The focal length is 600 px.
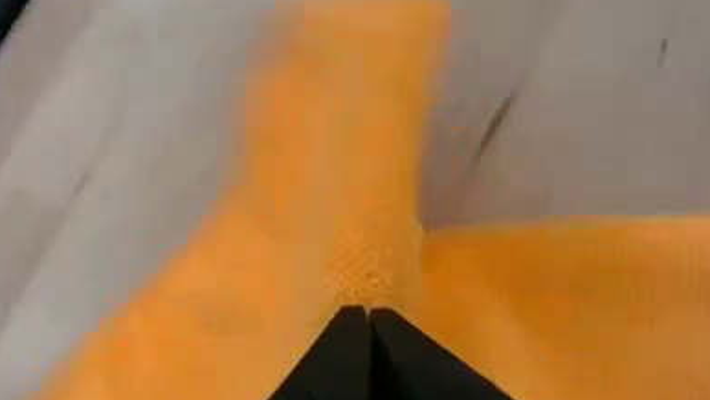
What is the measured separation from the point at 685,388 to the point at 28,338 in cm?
22.5

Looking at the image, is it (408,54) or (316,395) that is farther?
(408,54)

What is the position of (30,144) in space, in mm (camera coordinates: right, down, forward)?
(-156, -27, 276)

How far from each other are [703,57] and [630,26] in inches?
0.97

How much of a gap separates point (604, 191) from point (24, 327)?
0.720 feet

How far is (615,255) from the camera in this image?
166 mm

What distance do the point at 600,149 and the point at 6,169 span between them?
25.5 cm

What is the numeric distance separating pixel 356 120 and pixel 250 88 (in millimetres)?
94

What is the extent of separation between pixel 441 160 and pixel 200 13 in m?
0.142

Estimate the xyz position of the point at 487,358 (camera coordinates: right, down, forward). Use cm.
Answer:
(3.5, 4.3, 15.9)

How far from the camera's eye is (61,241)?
0.243 meters

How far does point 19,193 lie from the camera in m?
0.264

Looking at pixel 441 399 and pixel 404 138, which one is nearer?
pixel 441 399

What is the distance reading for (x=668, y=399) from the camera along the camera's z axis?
149 mm

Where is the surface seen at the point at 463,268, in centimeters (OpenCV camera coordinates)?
(3.1, 2.0, 17.3)

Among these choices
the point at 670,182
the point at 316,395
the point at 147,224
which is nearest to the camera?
the point at 316,395

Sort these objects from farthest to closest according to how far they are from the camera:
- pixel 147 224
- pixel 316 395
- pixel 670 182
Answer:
pixel 147 224, pixel 670 182, pixel 316 395

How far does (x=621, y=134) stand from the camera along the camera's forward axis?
191 mm

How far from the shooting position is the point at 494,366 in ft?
0.519

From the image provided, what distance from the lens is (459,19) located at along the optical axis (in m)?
0.230

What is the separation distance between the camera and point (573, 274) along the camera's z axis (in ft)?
0.547

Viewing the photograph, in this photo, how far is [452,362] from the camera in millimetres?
86

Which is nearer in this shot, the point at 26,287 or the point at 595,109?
the point at 595,109
